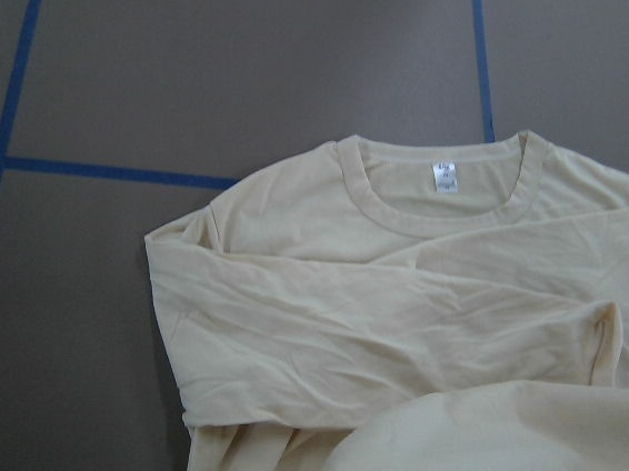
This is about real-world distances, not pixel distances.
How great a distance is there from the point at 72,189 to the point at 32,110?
0.074m

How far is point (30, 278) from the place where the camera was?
1.186 feet

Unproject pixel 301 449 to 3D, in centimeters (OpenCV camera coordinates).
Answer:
(-0.9, 15.0, 36.0)

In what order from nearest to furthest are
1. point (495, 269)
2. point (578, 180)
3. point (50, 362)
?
point (50, 362), point (495, 269), point (578, 180)

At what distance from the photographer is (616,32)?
1.758 ft

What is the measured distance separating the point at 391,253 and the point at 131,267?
0.200m

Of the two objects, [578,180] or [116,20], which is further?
[578,180]

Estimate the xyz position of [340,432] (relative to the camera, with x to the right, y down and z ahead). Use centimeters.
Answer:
(1.9, 14.1, 36.9)

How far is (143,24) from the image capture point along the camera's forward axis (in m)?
0.440

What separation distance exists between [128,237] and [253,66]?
0.183 meters

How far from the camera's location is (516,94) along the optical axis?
1.602 feet

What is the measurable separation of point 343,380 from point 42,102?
12.45 inches

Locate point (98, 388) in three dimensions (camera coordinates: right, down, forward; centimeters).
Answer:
(-14.7, 10.4, 34.8)

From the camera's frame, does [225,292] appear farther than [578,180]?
No

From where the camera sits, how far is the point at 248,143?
1.395ft

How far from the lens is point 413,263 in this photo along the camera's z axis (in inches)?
16.36

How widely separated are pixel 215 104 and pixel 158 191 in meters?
0.089

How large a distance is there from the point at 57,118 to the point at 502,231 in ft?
1.214

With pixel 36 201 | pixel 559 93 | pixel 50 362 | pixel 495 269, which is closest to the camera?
pixel 50 362

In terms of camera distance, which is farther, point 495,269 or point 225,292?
point 495,269

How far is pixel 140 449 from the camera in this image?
1.122ft

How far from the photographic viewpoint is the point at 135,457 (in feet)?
1.115

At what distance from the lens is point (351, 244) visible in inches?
16.28
